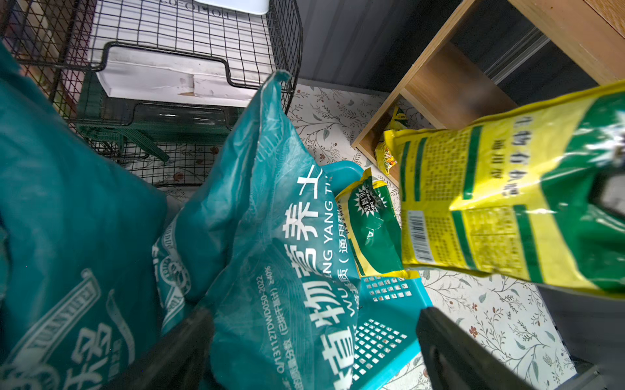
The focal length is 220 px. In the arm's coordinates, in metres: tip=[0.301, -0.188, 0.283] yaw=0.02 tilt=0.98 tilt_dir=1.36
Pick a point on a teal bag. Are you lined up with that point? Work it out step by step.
Teal bag: at (252, 251)
Going straight down, the gripper lands at: (289, 317)
Error right in the image ≈ -0.025 m
Error up in the image ≈ 0.039 m
Image right, in the arm's axes = (cos(yaw), sin(yaw)) = (cos(0.02), sin(0.02)) = (1.000, 0.020)
Image up, in the arm's axes = (-sin(yaw), cos(yaw)) = (-0.020, 1.000)
Move = error right · image right + error up · image up = -0.025 · (1.000, 0.020) + 0.039 · (-0.020, 1.000) = (-0.026, 0.038) m
Goal = tip + move = (0.301, -0.188) + (-0.026, 0.038) = (0.275, -0.150) m
Length of the move = √((-0.026)² + 0.038²) = 0.046 m
Lined up (within 0.02 m)? 0.046 ≥ 0.02, so no
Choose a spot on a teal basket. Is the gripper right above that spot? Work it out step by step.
Teal basket: at (394, 298)
Going straight down, the gripper lands at: (289, 317)
Error right in the image ≈ 0.204 m
Error up in the image ≈ 0.020 m
Image right, in the arm's axes = (cos(yaw), sin(yaw)) = (cos(0.02), sin(0.02)) = (1.000, 0.020)
Image up, in the arm's axes = (-sin(yaw), cos(yaw)) = (-0.020, 1.000)
Move = error right · image right + error up · image up = 0.204 · (1.000, 0.020) + 0.020 · (-0.020, 1.000) = (0.204, 0.024) m
Goal = tip + move = (0.301, -0.188) + (0.204, 0.024) = (0.505, -0.164) m
Length of the move = √(0.204² + 0.024²) = 0.205 m
Lined up (within 0.02 m)? 0.205 ≥ 0.02, so no
